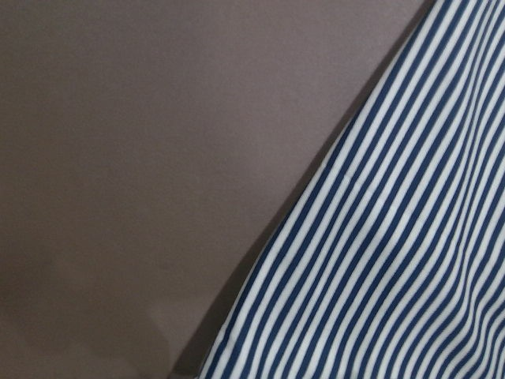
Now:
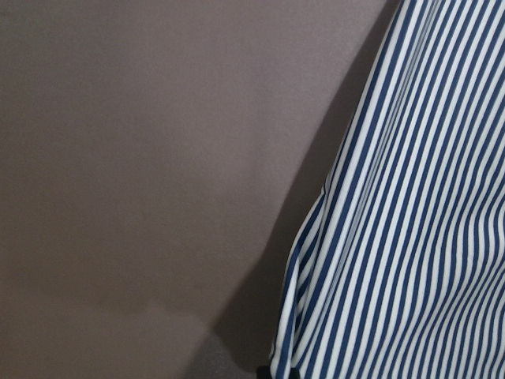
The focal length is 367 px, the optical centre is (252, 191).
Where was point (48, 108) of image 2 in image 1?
[13, 25]
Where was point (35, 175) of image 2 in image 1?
out of view
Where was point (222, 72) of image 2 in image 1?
[230, 13]
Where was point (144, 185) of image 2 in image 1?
[115, 136]
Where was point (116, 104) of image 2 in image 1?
[95, 33]
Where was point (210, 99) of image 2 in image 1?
[209, 44]
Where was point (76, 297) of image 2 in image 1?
[15, 255]
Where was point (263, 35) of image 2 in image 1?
out of view
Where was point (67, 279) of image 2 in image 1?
[7, 232]
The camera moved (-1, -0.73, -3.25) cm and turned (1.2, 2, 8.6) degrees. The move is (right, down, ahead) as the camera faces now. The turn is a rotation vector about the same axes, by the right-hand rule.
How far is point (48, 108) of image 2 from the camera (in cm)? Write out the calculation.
Match in image 1: (13, 25)
Lens distortion: small
Without the rotation = (13, 25) rotated by (-1.2, -2, -8.6) degrees = (-26, 69)
Parallax in x = -26 − 48 = -74 px
Pixels from centre = -26 − 252 = -278 px
Depth = (focal length × move right − pixels from centre × move ahead) ÷ parallax = (367 × (-1) − (-278) × (-3.25)) ÷ (-74) = (-367 − 903.5) ÷ (-74) = -1270.5 ÷ (-74) = 17.2 cm
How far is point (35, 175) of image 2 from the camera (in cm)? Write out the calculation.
Match in image 1: out of view, so can't triangulate
Estimated depth ≈ 16.9 cm
